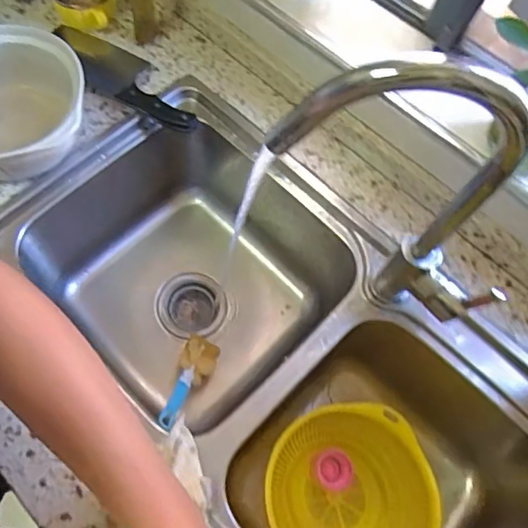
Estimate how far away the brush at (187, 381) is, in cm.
71.6
